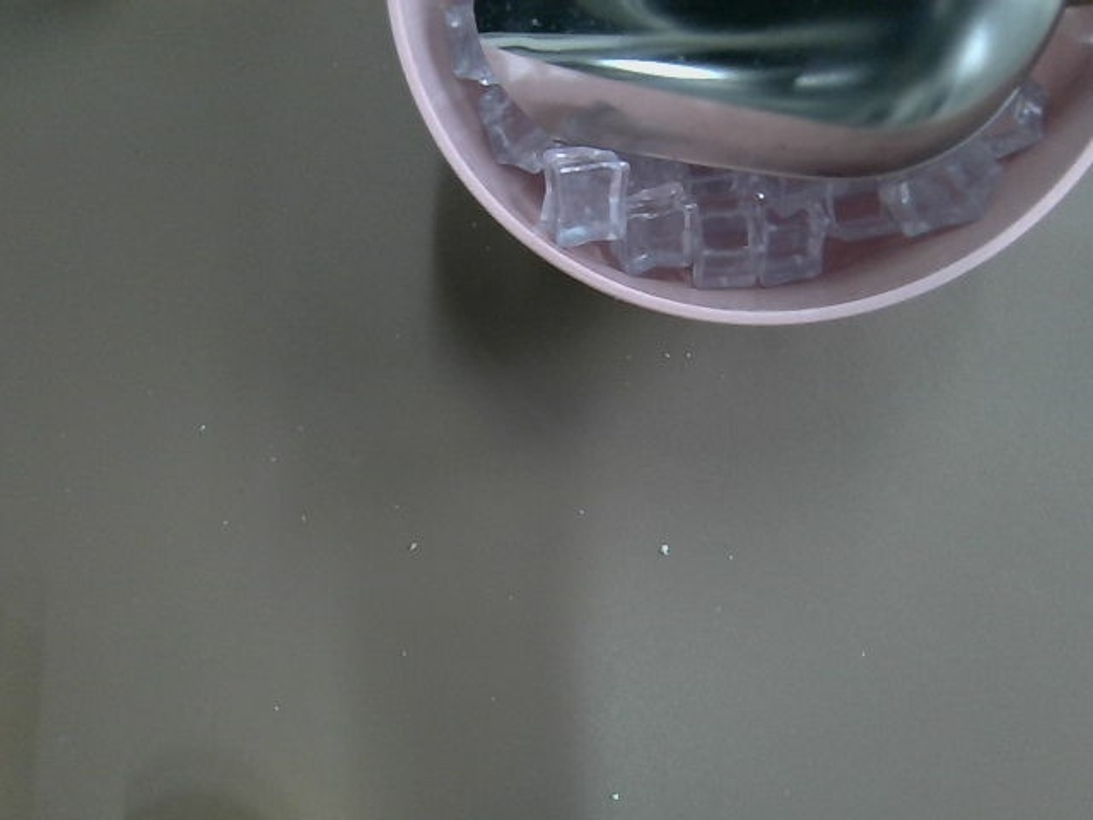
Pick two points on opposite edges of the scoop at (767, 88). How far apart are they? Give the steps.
Real size: about 13.4 cm
Opposite edges: (506, 88), (1013, 88)
Size in the image = 1013 - 506 = 507 px
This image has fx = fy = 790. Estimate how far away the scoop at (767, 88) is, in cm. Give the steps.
Depth = focal length * real size / size in the image = 790 * 13.4 / 507 = 20.9 cm
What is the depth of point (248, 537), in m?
0.32
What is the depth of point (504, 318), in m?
0.31
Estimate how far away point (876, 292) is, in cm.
20.6
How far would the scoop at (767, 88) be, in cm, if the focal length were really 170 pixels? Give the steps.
Depth = focal length * real size / size in the image = 170 * 13.4 / 507 = 4.5 cm
